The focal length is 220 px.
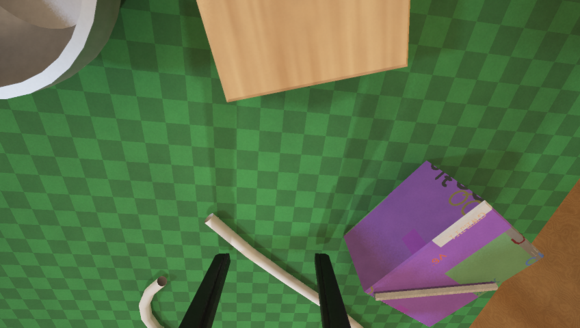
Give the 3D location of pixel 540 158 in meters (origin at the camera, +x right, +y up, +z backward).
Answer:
(0.134, 0.003, -0.118)

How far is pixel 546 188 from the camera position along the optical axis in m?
0.127

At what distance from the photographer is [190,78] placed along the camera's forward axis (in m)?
0.094

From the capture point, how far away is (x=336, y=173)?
116mm

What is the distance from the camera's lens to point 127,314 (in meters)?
0.157

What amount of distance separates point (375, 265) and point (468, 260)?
0.125ft

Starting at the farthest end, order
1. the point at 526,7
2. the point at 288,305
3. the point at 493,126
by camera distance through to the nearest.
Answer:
the point at 288,305
the point at 493,126
the point at 526,7

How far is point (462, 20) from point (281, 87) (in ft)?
0.270

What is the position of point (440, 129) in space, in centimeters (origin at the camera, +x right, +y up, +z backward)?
(7.3, 1.7, -10.9)

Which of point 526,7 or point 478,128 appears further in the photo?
point 478,128

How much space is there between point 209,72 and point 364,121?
2.85 inches

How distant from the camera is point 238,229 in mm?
129

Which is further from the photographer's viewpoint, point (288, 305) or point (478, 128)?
point (288, 305)

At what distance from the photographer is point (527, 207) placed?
0.434ft

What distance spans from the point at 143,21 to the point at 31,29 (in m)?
0.038

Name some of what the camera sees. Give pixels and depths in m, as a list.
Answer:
- box (435, 244): 0.090 m

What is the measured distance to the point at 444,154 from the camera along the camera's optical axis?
11.4 centimetres

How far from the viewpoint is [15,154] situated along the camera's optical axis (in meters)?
0.104
